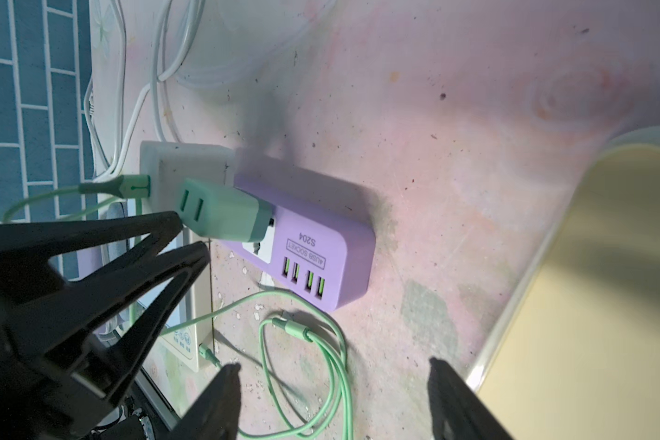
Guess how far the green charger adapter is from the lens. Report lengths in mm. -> 190 mm
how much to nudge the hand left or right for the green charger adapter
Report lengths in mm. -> left: 65 mm
